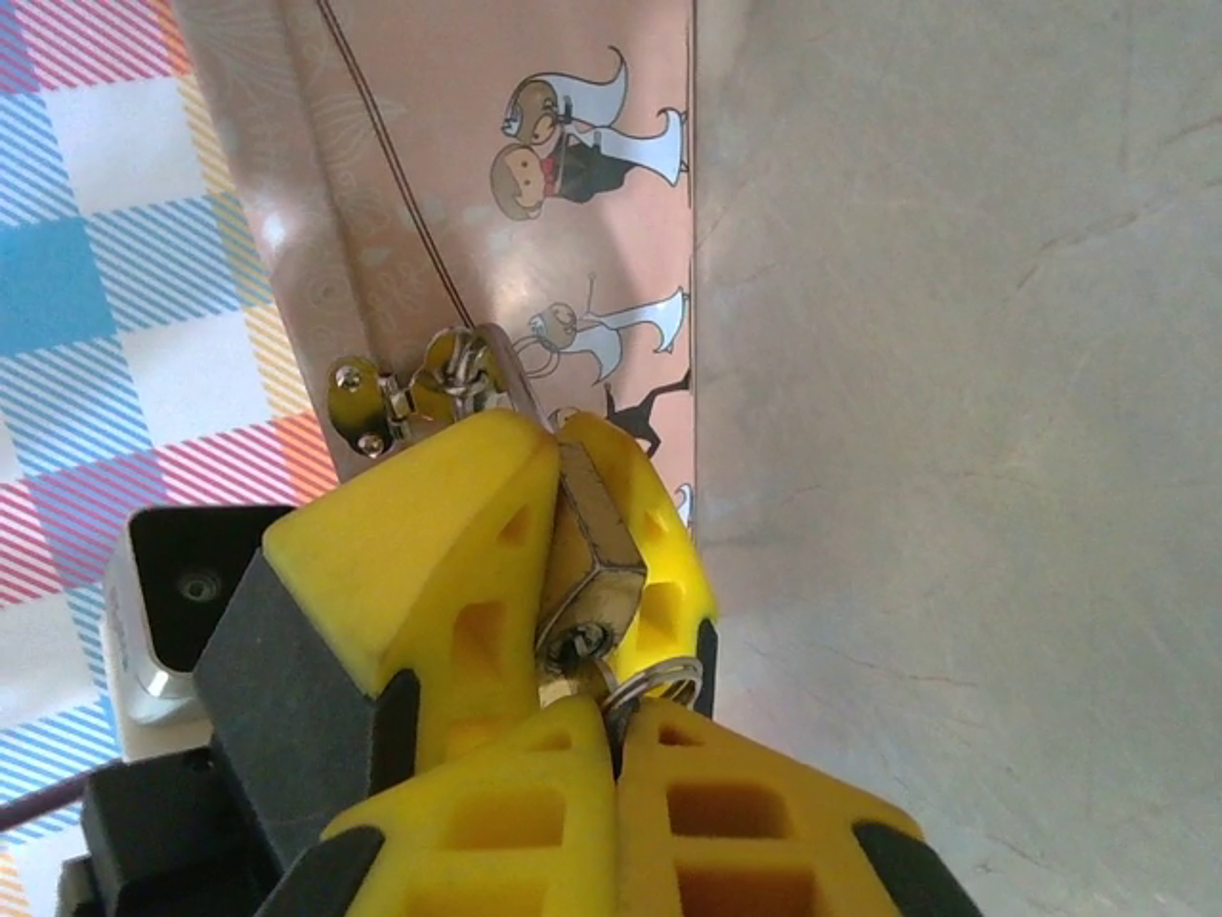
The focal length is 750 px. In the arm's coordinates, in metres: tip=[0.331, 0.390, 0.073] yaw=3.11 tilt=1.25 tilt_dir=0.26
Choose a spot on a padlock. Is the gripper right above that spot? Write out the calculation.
Padlock: at (596, 554)
Where the gripper would land: (986, 618)
Error right in the image ≈ -0.016 m
Error up in the image ≈ 0.015 m
Image right, in the arm's axes = (cos(yaw), sin(yaw)) = (cos(3.11), sin(3.11)) = (-1.000, 0.032)
Image up, in the arm's axes = (-sin(yaw), cos(yaw)) = (-0.032, -1.000)
Move = error right × image right + error up × image up = -0.016 × (-1.000, 0.032) + 0.015 × (-0.032, -1.000) = (0.016, -0.016) m
New position = tip + move = (0.331, 0.390) + (0.016, -0.016) = (0.347, 0.374) m
Length of the move = √(0.016² + (-0.016)²) = 0.023 m
Lined up (within 0.02 m)? 0.023 ≥ 0.02, so no
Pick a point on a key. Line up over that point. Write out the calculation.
Key: at (657, 669)
Where the gripper would land: (986, 618)
Error right in the image ≈ -0.011 m
Error up in the image ≈ -0.005 m
Image right, in the arm's axes = (cos(yaw), sin(yaw)) = (cos(3.11), sin(3.11)) = (-1.000, 0.032)
Image up, in the arm's axes = (-sin(yaw), cos(yaw)) = (-0.032, -1.000)
Move = error right × image right + error up × image up = -0.011 × (-1.000, 0.032) + (-0.005) × (-0.032, -1.000) = (0.011, 0.005) m
New position = tip + move = (0.331, 0.390) + (0.011, 0.005) = (0.342, 0.395) m
Length of the move = √(0.011² + 0.005²) = 0.012 m
Lined up already (within 0.02 m)? 0.012 < 0.02, so yes
